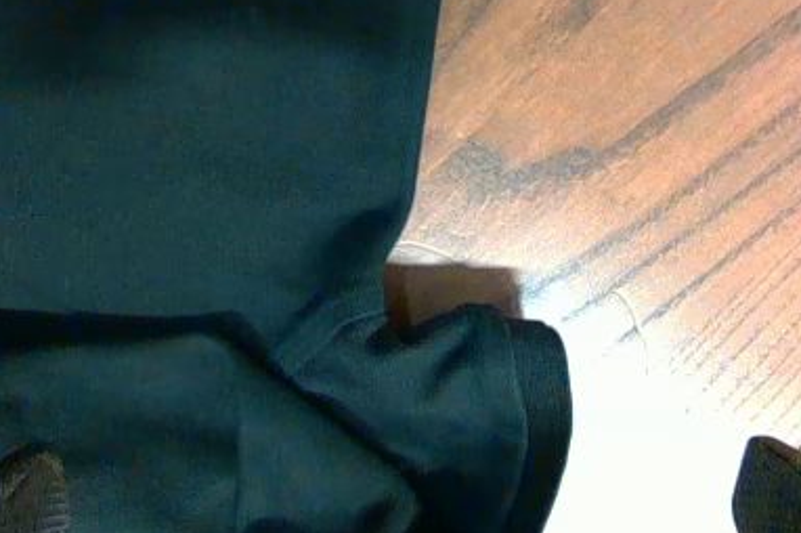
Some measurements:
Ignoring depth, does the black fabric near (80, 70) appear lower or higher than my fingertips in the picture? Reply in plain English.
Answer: The black fabric near (80, 70) is higher in the picture.
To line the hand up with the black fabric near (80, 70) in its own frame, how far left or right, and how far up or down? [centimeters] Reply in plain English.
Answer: The alignment correction needed for the black fabric near (80, 70) in the end effector's frame is 8.3 cm left and 3.9 cm up.
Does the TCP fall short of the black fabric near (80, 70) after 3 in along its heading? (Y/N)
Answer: Y.
